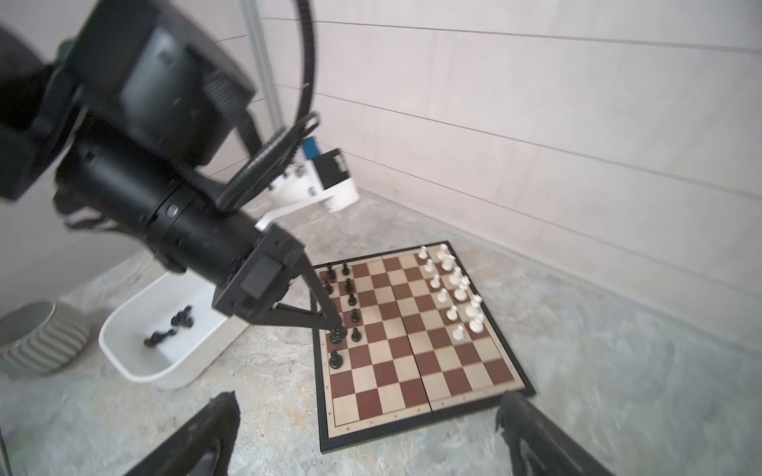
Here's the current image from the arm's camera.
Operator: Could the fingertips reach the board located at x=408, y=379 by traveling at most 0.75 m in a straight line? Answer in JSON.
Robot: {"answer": true}
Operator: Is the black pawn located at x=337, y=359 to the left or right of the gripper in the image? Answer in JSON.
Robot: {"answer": "left"}
